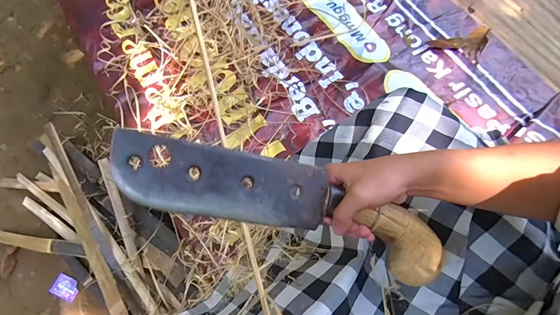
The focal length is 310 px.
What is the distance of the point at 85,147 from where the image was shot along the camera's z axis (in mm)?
1036

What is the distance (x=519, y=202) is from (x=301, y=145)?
1.230ft

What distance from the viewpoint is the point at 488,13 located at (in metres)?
0.798

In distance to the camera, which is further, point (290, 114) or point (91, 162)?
point (91, 162)

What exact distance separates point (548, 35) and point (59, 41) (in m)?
1.689

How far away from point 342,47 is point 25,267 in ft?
3.715

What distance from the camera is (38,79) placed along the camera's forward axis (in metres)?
1.208

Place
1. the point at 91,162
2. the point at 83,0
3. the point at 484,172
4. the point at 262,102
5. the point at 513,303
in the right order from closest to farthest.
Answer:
the point at 484,172 < the point at 513,303 < the point at 262,102 < the point at 83,0 < the point at 91,162

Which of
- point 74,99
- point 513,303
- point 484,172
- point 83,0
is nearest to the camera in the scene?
point 484,172

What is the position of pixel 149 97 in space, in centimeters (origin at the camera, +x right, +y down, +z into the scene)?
(-29.4, -13.6, 69.4)

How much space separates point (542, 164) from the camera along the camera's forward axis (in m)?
0.317

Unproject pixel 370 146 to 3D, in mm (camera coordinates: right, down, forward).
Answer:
(135, -17, 458)

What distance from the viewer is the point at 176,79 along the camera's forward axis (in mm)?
704

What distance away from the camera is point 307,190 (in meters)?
0.326

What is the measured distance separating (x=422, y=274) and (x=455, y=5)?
2.480 ft

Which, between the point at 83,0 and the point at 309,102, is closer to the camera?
the point at 309,102

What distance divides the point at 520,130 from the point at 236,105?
593 millimetres

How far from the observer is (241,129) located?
646 millimetres

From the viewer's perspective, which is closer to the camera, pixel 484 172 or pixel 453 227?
pixel 484 172

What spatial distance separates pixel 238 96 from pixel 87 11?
1.532 ft

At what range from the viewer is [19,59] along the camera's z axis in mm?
1240

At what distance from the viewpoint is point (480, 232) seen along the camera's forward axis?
1.303 feet

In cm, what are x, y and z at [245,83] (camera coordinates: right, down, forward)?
(-7.7, -16.6, 68.6)
